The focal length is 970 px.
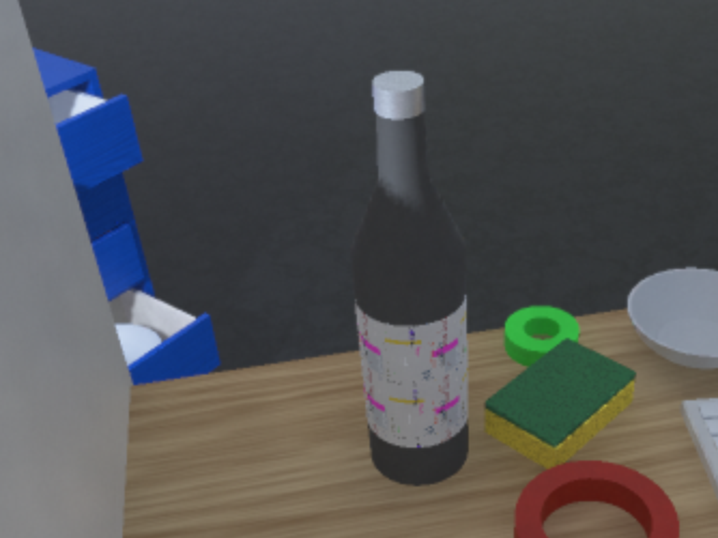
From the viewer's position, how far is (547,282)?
2165 millimetres

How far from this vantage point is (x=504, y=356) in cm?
83.2

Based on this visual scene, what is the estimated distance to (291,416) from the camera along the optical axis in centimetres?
79.0

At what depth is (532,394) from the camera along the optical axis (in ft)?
2.425

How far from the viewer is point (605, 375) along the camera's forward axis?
2.463 feet

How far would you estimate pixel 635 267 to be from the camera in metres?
2.187

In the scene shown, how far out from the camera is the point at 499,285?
2.173m

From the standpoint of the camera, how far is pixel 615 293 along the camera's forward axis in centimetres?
211.1
